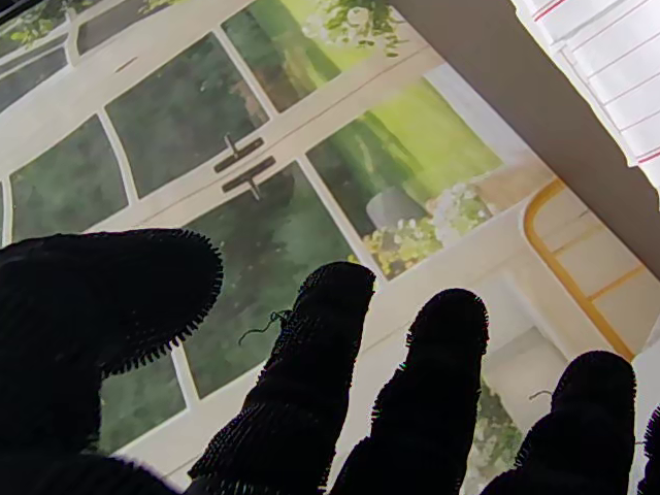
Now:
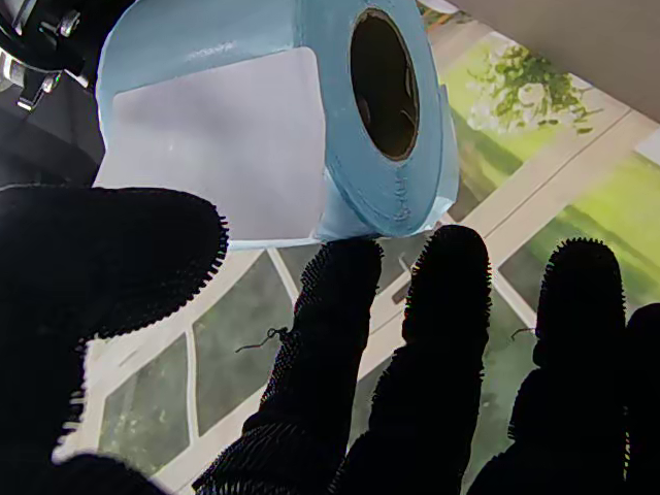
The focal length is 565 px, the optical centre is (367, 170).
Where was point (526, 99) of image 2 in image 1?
[353, 20]
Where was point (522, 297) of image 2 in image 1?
[321, 178]
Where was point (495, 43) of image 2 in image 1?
out of view
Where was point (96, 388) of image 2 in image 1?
out of view
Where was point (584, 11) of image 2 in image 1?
out of view
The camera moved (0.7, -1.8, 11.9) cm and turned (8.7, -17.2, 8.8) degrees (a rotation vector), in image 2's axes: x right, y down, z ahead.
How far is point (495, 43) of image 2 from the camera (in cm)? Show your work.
Match in image 1: out of view, so can't triangulate
Depth ≈ 78.4 cm
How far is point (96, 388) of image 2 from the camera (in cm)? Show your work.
Match in image 1: out of view, so can't triangulate
Depth ≈ 79.8 cm
